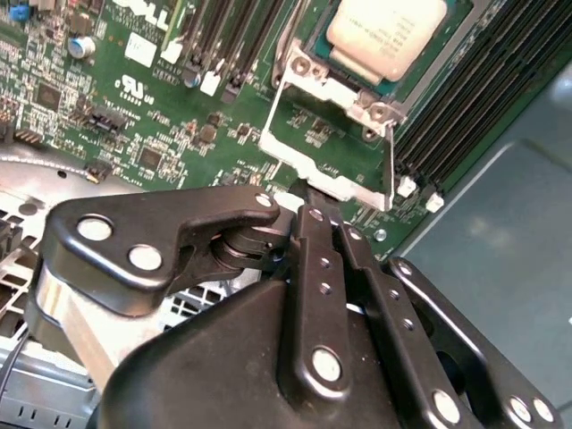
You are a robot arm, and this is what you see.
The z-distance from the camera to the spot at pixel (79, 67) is 18cm.
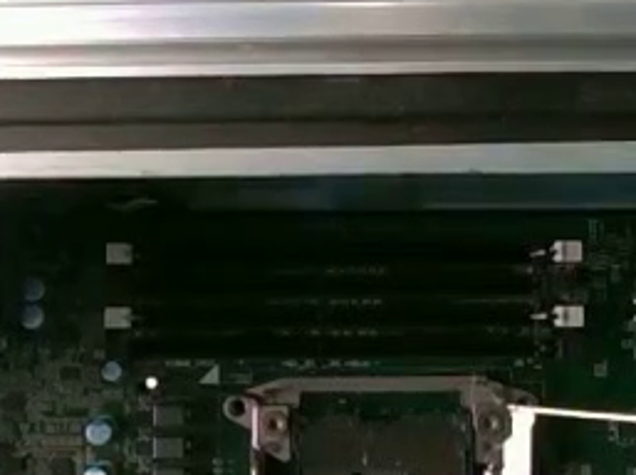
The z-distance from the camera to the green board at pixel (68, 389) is 33cm.
